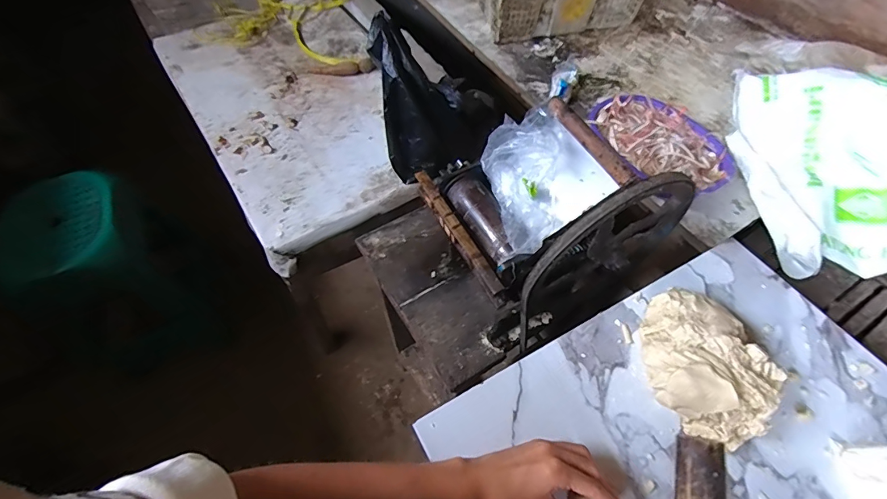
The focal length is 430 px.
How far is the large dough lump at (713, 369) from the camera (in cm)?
45.5
